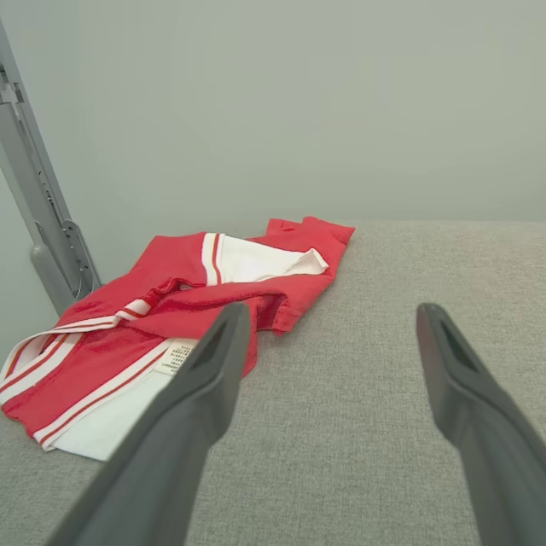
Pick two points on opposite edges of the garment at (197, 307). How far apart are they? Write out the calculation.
Actual span ≈ 32.4 cm
Edges: (32, 436), (314, 217)
Span in the image = √((314 − 32)² + (436 − 217)²) = 357 px
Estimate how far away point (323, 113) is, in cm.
71.8
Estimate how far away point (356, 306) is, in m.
0.343
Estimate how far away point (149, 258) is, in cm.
40.7
